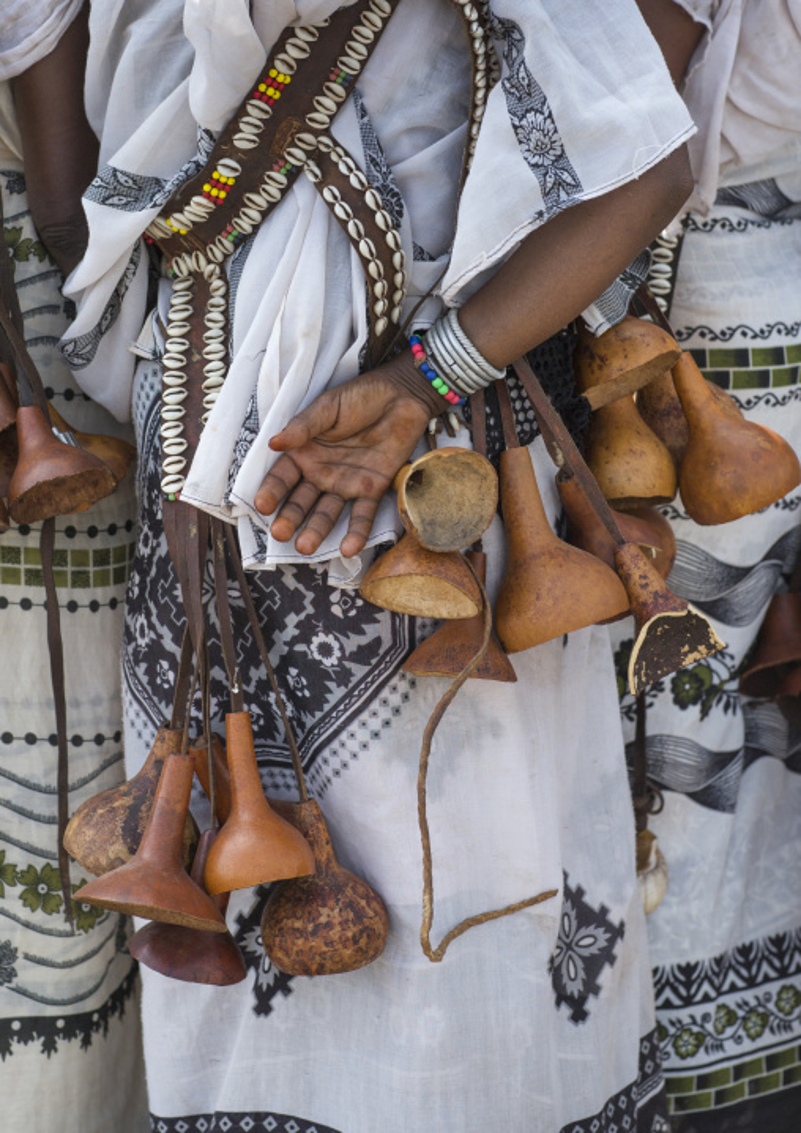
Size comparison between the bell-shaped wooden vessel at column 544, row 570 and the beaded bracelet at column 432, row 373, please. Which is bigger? The bell-shaped wooden vessel.
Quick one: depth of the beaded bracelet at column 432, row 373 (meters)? Approximately 1.30 m.
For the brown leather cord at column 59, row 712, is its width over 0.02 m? No.
